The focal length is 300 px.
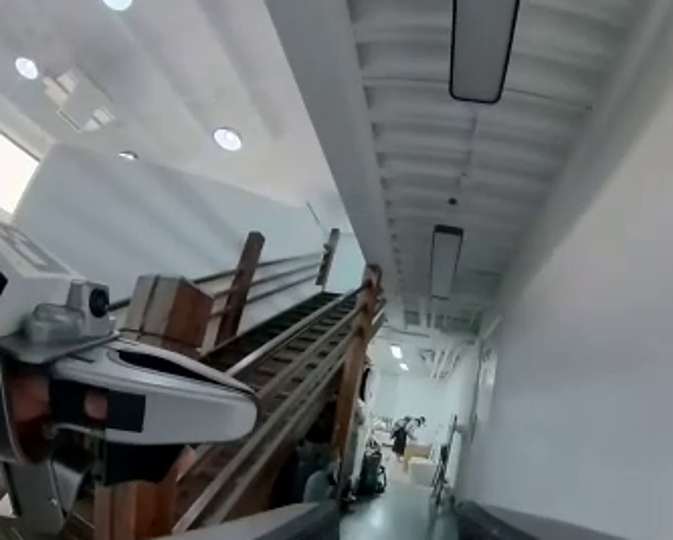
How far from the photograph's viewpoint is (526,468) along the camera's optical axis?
1.146 m

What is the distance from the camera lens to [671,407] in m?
0.384

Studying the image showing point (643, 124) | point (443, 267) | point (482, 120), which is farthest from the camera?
point (443, 267)

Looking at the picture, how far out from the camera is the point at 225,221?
332.5 centimetres

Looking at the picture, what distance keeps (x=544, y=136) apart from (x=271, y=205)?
3.217m

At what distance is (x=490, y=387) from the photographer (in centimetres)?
248.3

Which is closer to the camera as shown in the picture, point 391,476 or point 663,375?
point 663,375

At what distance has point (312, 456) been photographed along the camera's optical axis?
5.976 feet

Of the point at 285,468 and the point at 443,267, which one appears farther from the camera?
the point at 443,267

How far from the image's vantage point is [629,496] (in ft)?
1.309

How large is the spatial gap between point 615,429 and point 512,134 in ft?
4.998

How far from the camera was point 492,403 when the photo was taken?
2289 millimetres

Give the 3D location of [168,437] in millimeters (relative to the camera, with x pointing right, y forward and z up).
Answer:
(-88, 133, -77)

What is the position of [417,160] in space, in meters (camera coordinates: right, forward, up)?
(0.488, 1.946, 0.711)

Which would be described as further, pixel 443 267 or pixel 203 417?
pixel 443 267

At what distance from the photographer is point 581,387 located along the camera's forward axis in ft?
2.810

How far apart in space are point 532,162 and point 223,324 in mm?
3088

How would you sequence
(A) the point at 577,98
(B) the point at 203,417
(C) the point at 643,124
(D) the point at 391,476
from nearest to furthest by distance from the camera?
1. (B) the point at 203,417
2. (C) the point at 643,124
3. (A) the point at 577,98
4. (D) the point at 391,476

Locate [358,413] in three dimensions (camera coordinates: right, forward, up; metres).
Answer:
(0.192, 2.874, -1.440)

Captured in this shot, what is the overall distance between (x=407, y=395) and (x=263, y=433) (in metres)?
2.964

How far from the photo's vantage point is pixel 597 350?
2.660ft

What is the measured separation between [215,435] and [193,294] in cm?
73.3

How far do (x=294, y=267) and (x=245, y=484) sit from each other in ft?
11.748
